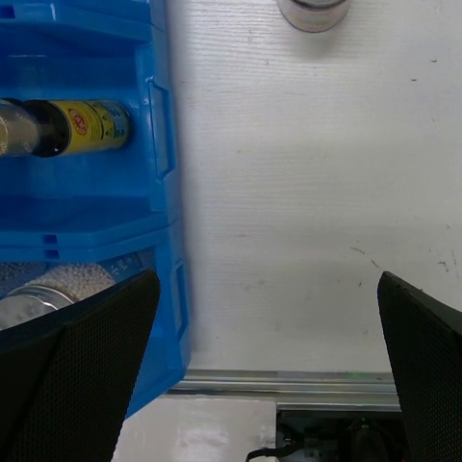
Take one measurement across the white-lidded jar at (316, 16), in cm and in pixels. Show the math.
Actual size ≈ 4.7 cm
Opposite edges: (284, 16), (344, 16)
Size in the image = 344 - 284 = 60 px
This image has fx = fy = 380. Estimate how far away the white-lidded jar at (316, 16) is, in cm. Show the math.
Depth = focal length · actual size / size in the image = 380 · 4.7 / 60 = 29.8 cm
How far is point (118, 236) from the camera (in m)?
0.28
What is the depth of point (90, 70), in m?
0.33
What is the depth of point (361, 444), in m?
0.39
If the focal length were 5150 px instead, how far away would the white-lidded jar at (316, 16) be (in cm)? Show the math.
Depth = focal length · actual size / size in the image = 5150 · 4.7 / 60 = 403.4 cm
